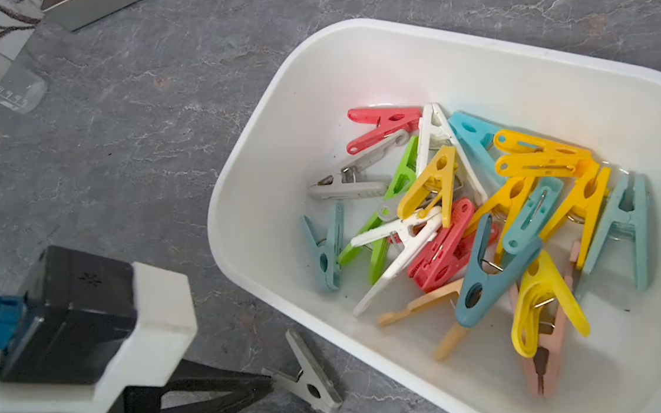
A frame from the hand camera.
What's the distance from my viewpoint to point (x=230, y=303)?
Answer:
Maybe 303 millimetres.
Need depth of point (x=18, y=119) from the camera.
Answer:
It's about 538 millimetres away.
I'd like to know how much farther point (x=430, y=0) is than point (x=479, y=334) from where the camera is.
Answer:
Estimated 110 millimetres.
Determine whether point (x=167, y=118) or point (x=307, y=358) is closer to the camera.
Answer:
Looks like point (x=307, y=358).
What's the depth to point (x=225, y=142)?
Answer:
That's 367 millimetres.
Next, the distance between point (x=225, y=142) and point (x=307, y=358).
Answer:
Best guess: 195 millimetres.
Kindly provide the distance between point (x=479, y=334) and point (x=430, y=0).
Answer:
Around 247 millimetres, point to point.
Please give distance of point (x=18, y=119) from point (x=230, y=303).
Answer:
The distance is about 400 millimetres.
